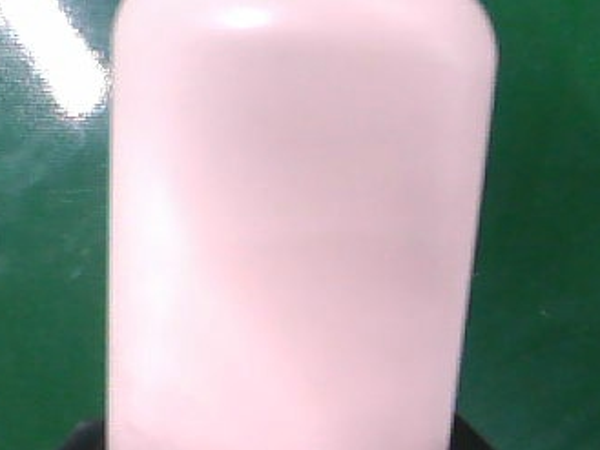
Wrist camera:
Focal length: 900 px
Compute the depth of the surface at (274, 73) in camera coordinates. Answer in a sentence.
That's 9.3 centimetres.
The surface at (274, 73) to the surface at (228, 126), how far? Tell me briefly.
Roughly 0.7 centimetres.
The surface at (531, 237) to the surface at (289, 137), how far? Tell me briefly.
approx 16.7 centimetres
